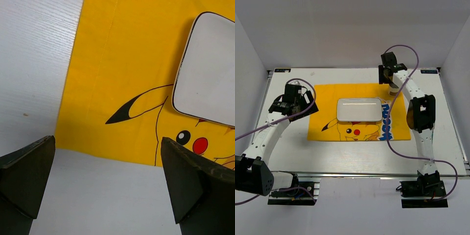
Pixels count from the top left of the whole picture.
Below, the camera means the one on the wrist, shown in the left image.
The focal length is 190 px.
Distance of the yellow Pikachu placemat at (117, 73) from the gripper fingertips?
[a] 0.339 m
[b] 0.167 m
b
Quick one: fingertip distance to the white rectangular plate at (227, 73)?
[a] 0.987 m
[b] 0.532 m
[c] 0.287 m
c
